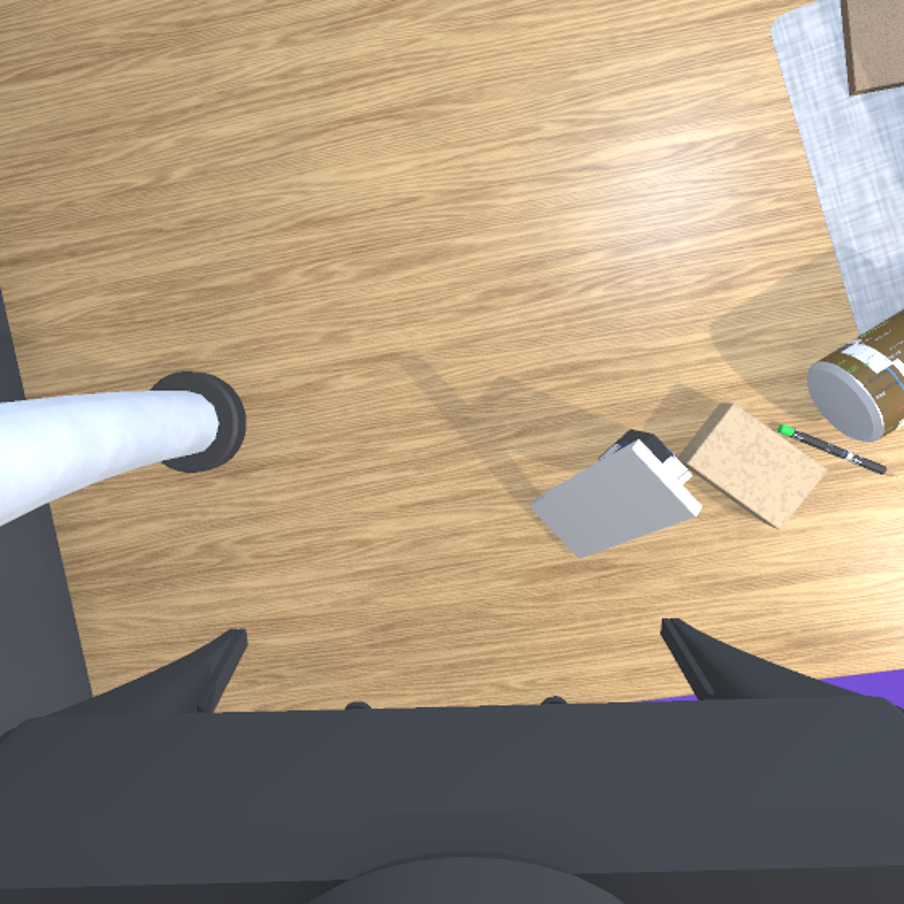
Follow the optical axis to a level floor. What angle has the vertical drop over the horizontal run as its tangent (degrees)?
83

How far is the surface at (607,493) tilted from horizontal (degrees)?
50

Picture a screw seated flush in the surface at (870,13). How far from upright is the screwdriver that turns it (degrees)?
0

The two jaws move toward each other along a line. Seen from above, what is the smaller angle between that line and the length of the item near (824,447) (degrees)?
24

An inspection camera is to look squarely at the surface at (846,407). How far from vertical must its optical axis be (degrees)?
90

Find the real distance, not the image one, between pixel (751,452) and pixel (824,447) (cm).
7

